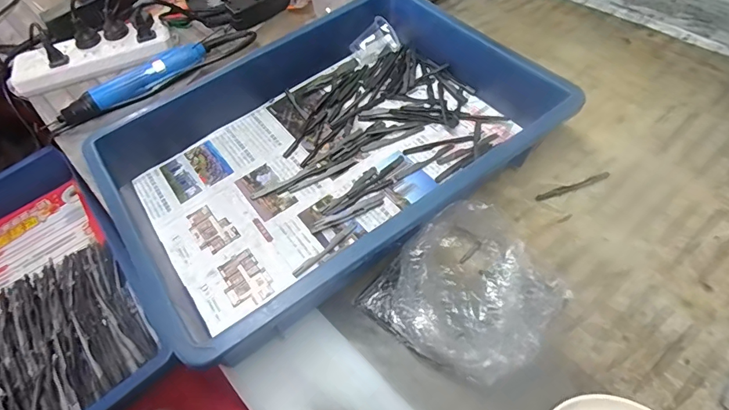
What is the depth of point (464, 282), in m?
0.346
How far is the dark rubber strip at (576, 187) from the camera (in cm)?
44.6
